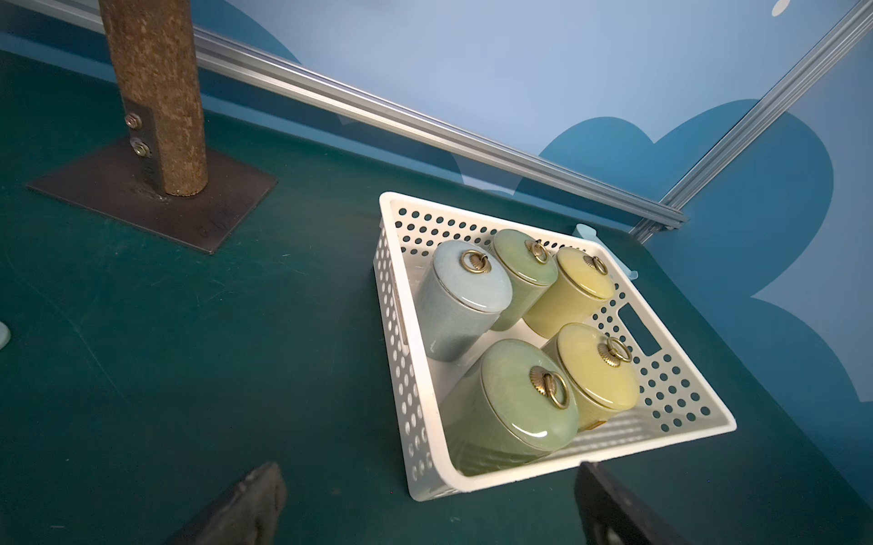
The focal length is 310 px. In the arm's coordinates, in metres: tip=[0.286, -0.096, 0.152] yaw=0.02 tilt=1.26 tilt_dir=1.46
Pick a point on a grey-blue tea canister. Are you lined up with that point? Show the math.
Grey-blue tea canister: pixel (465, 290)
Where the gripper would land, going straight down: (344, 536)
Offset right in the image ≈ 0.051 m
Offset up in the image ≈ 0.140 m
Image right, in the arm's axes = (cos(yaw), sin(yaw)) = (cos(0.02), sin(0.02)) = (1.000, 0.020)
Image up, in the arm's axes = (-sin(yaw), cos(yaw)) = (-0.020, 1.000)
Move = offset right × image right + offset up × image up = 0.051 × (1.000, 0.020) + 0.140 × (-0.020, 1.000) = (0.048, 0.141) m
Goal = tip + move = (0.286, -0.096) + (0.048, 0.141) = (0.334, 0.045) m
Length of the move = √(0.048² + 0.141²) = 0.149 m
Lined up (within 0.02 m)? 0.149 ≥ 0.02, so no
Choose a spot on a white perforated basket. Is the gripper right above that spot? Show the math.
White perforated basket: pixel (680, 411)
Where the gripper would land, going straight down: (344, 536)
Offset right in the image ≈ 0.335 m
Offset up in the image ≈ 0.115 m
Image right, in the arm's axes = (cos(yaw), sin(yaw)) = (cos(0.02), sin(0.02)) = (1.000, 0.020)
Image up, in the arm's axes = (-sin(yaw), cos(yaw)) = (-0.020, 1.000)
Move = offset right × image right + offset up × image up = 0.335 × (1.000, 0.020) + 0.115 × (-0.020, 1.000) = (0.333, 0.122) m
Goal = tip + move = (0.286, -0.096) + (0.333, 0.122) = (0.619, 0.026) m
Length of the move = √(0.333² + 0.122²) = 0.355 m
Lined up (within 0.02 m)? 0.355 ≥ 0.02, so no
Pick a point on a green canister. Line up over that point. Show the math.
Green canister: pixel (507, 411)
Where the gripper would land, going straight down: (344, 536)
Offset right in the image ≈ 0.074 m
Offset up in the image ≈ 0.053 m
Image right, in the arm's axes = (cos(yaw), sin(yaw)) = (cos(0.02), sin(0.02)) = (1.000, 0.020)
Image up, in the arm's axes = (-sin(yaw), cos(yaw)) = (-0.020, 1.000)
Move = offset right × image right + offset up × image up = 0.074 × (1.000, 0.020) + 0.053 × (-0.020, 1.000) = (0.073, 0.054) m
Goal = tip + move = (0.286, -0.096) + (0.073, 0.054) = (0.359, -0.042) m
Length of the move = √(0.073² + 0.054²) = 0.091 m
Lined up already (within 0.02 m)? 0.091 ≥ 0.02, so no
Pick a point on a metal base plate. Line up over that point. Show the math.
Metal base plate: pixel (101, 184)
Where the gripper would land, going straight down: (344, 536)
Offset right in the image ≈ -0.259 m
Offset up in the image ≈ 0.222 m
Image right, in the arm's axes = (cos(yaw), sin(yaw)) = (cos(0.02), sin(0.02)) = (1.000, 0.020)
Image up, in the arm's axes = (-sin(yaw), cos(yaw)) = (-0.020, 1.000)
Move = offset right × image right + offset up × image up = -0.259 × (1.000, 0.020) + 0.222 × (-0.020, 1.000) = (-0.263, 0.217) m
Goal = tip + move = (0.286, -0.096) + (-0.263, 0.217) = (0.023, 0.121) m
Length of the move = √((-0.263)² + 0.217²) = 0.341 m
Lined up already (within 0.02 m)? 0.341 ≥ 0.02, so no
